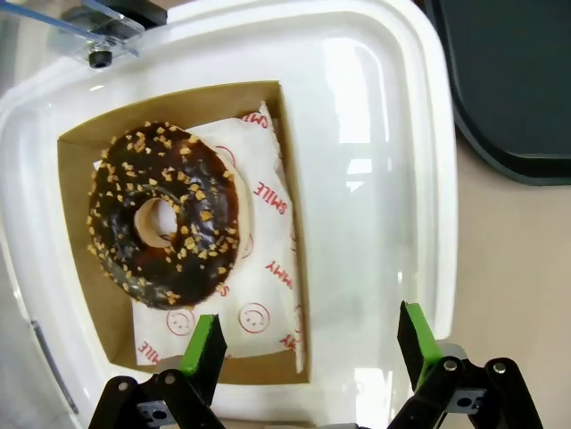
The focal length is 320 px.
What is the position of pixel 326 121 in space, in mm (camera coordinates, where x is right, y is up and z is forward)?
(20, 48, 153)

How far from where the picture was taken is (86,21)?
0.316ft

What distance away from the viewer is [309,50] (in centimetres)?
14.4

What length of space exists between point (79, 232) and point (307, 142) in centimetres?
13.6

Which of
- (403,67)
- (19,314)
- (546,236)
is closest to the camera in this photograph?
(403,67)

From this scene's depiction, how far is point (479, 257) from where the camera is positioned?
0.160 m

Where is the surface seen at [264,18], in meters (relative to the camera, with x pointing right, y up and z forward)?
(-0.010, 0.095, 0.132)

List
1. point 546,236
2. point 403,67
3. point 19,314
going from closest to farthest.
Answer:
point 403,67 → point 546,236 → point 19,314

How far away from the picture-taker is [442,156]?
0.131 metres

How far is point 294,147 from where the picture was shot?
0.158m

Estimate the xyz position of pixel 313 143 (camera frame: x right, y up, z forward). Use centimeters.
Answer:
(1.4, 3.7, 15.6)

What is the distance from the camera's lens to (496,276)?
0.161 meters

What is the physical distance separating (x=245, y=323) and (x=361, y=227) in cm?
8.5

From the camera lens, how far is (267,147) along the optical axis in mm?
155

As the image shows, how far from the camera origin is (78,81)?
0.155 metres

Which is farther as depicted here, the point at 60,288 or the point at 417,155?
the point at 60,288

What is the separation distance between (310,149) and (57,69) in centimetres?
16.8

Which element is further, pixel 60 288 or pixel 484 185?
pixel 60 288

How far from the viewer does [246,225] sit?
0.509 feet

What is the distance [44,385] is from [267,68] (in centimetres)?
30.4

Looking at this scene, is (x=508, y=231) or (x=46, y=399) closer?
(x=508, y=231)

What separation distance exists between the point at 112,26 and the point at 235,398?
230 mm

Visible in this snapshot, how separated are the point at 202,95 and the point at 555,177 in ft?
0.641
